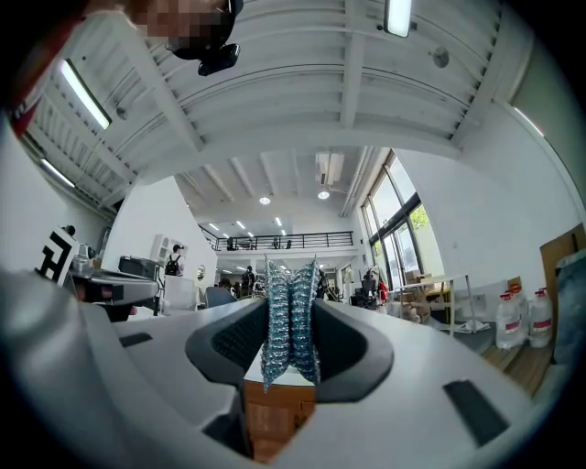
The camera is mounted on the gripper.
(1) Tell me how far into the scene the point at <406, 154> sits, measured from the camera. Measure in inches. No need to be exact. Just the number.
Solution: 95
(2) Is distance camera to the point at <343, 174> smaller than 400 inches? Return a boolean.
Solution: True
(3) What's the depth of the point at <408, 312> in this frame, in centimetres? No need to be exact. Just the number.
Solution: 181
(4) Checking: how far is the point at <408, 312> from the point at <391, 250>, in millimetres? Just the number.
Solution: 2757
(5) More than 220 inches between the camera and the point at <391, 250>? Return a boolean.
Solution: False
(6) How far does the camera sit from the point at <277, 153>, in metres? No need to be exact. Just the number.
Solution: 5.27
